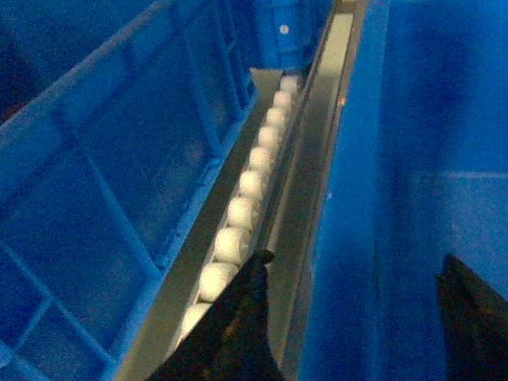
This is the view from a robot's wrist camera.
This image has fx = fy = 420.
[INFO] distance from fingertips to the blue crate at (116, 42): 23.3cm
